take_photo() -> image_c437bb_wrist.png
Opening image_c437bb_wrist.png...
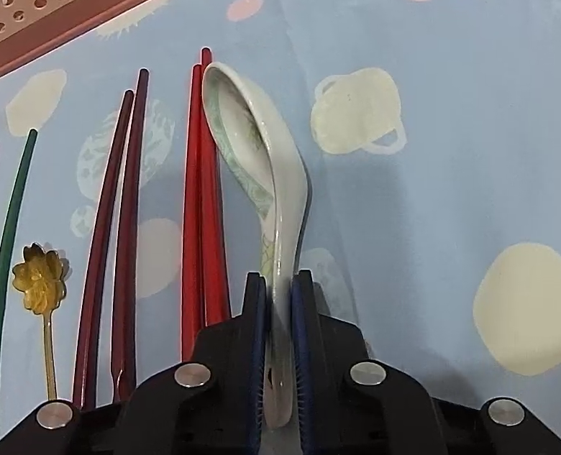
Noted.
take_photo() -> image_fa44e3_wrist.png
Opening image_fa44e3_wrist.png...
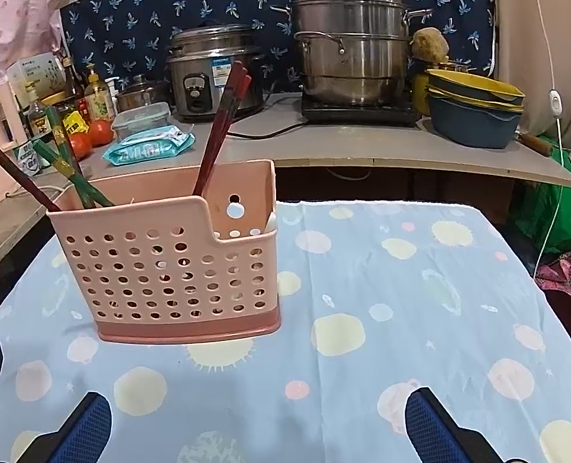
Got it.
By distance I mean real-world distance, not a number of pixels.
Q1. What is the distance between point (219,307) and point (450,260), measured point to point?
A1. About 28.3 centimeters, straight-line.

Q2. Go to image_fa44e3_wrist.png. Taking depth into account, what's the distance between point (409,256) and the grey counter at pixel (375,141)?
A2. Straight line: 38.1 centimeters.

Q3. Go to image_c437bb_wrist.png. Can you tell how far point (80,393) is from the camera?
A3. Somewhere near 13.6 centimeters.

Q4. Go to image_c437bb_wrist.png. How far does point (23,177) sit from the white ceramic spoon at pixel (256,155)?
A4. It comes to 13.1 centimeters.

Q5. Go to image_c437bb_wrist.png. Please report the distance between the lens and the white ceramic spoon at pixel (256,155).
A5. Somewhere near 15.0 centimeters.

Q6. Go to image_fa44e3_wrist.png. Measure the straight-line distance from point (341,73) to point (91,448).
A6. Close to 83.7 centimeters.

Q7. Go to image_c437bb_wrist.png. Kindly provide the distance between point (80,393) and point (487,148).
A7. Close to 15.7 centimeters.

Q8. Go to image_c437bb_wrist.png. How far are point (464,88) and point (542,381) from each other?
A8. Roughly 9.8 centimeters.

